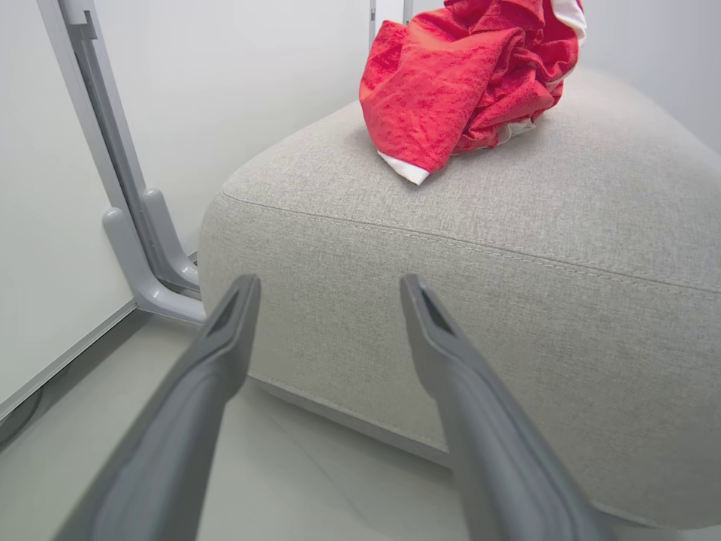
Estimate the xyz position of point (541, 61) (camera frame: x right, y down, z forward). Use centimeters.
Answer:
(15.9, -18.3, 31.9)

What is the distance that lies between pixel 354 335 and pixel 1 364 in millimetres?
475

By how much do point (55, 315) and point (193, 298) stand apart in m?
0.210

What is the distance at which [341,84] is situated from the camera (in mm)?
1200

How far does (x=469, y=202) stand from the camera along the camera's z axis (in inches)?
11.63

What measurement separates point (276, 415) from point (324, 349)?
238 mm

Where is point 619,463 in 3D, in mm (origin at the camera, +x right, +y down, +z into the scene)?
(199, 149, 287)

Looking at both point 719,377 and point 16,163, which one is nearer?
point 719,377

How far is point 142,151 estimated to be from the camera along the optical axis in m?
0.571

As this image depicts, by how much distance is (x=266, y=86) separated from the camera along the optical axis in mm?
834

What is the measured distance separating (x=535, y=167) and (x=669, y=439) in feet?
0.740

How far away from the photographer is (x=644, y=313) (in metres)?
0.243

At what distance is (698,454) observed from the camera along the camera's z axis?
25.8cm

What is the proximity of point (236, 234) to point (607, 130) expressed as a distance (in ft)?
1.319

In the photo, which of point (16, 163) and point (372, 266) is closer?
point (372, 266)

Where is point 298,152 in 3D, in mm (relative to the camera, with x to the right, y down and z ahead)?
(-67, -129, 394)

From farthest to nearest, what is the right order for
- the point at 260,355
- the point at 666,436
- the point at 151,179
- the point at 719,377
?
the point at 151,179, the point at 260,355, the point at 666,436, the point at 719,377

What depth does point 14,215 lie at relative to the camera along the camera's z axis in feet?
1.370

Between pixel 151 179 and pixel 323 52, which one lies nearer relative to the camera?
pixel 151 179

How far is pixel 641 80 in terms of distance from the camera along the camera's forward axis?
1.030 metres

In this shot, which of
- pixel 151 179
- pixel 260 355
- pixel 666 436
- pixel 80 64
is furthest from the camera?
pixel 151 179

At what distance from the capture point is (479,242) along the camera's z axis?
0.908 feet

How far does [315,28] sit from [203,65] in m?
0.465
